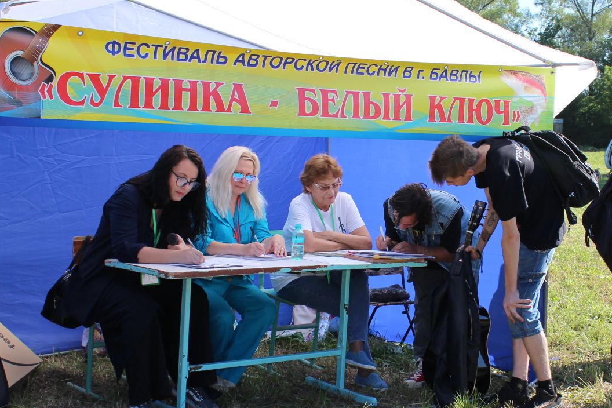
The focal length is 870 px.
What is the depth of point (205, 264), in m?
4.254
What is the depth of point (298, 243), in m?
4.613
